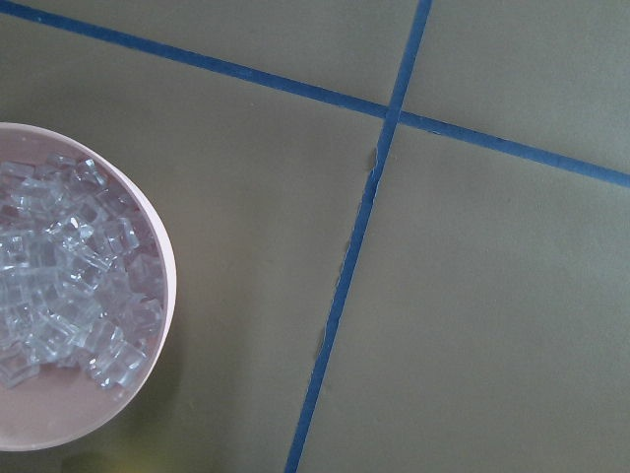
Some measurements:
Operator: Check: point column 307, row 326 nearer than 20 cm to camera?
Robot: Nope
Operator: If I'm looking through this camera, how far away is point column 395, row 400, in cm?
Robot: Looks like 37.8 cm.
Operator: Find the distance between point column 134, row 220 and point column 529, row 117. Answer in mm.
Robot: It comes to 309 mm.
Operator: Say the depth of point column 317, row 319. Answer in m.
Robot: Depth: 0.373 m.
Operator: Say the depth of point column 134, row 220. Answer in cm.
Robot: Looks like 31.3 cm.
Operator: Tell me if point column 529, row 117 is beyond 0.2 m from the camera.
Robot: Yep
